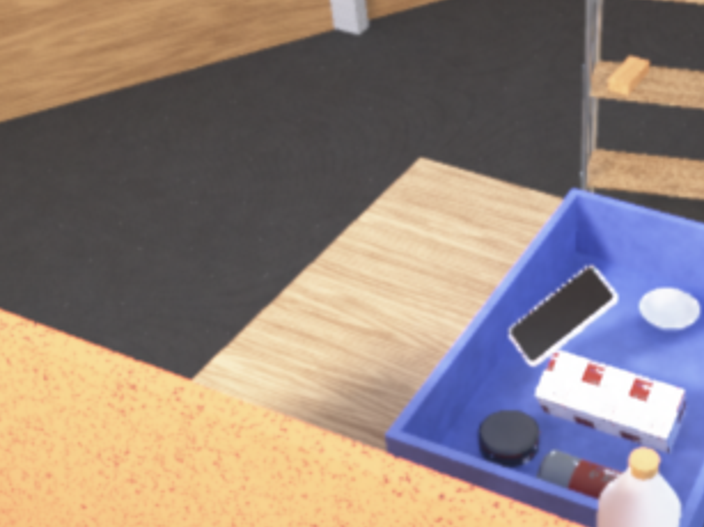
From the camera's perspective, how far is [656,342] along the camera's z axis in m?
1.58

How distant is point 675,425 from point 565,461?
17.2 cm

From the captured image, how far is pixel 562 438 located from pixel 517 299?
242mm

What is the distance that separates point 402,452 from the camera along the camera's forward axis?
1.34 m

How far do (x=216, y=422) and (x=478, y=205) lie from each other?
1.17m

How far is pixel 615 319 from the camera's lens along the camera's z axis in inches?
64.09

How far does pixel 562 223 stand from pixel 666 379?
1.036ft

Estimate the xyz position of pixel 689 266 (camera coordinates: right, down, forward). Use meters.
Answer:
(0.542, -0.001, 1.654)

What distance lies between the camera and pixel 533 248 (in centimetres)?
160.3

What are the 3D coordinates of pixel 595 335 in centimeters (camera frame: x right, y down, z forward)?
(37.3, 10.8, 160.5)

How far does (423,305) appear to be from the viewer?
171.2 centimetres

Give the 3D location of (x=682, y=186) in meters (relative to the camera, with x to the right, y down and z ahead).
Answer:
(0.907, -0.226, 2.844)

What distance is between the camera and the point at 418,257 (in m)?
1.81

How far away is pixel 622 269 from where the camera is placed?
1723 mm

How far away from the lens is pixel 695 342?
1565mm

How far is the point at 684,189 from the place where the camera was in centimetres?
283.5
